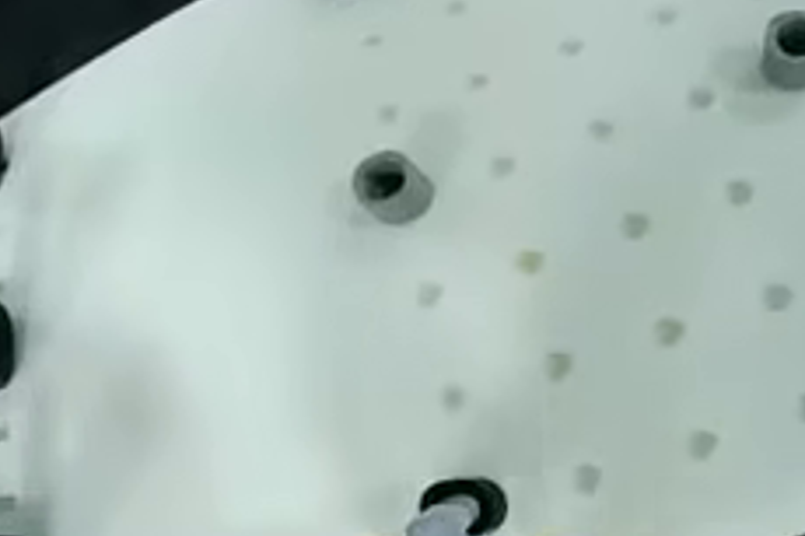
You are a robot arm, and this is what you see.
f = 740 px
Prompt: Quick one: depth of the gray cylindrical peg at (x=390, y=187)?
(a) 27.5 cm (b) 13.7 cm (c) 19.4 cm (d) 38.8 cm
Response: (b) 13.7 cm

